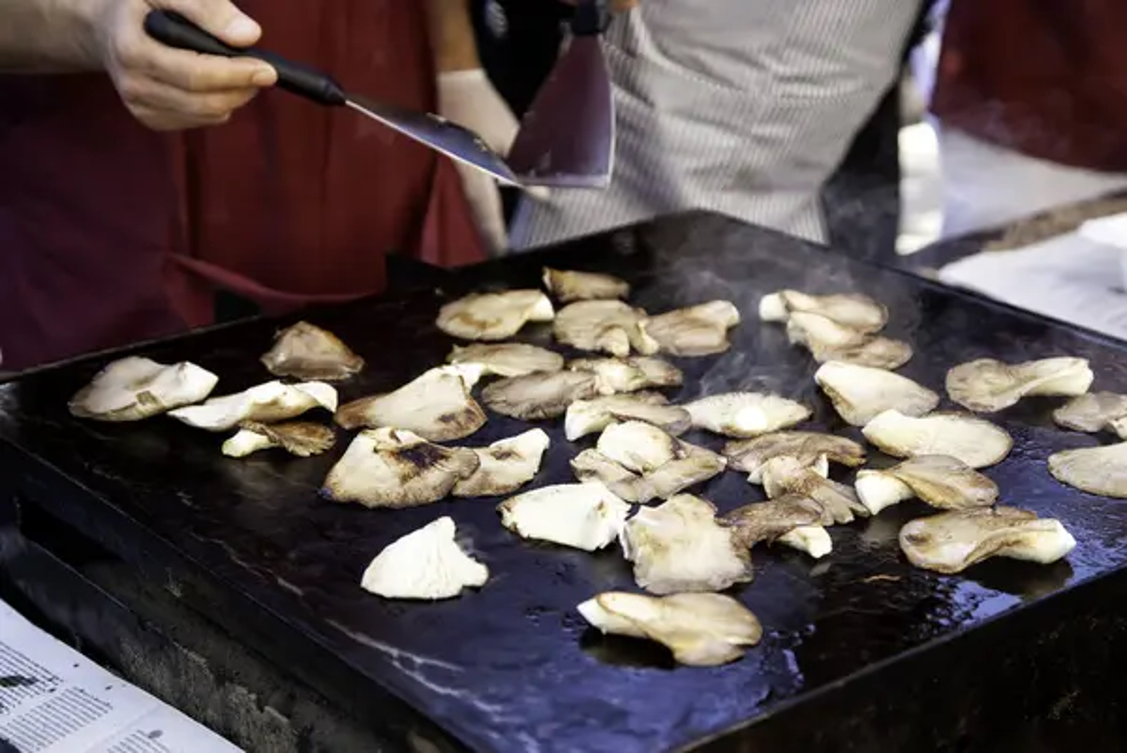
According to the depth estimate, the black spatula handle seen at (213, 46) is 5.0 feet from the camera.
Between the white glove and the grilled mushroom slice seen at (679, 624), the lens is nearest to the grilled mushroom slice.
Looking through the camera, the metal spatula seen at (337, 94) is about 5.0 feet away.
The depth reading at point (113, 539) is 4.5 feet.
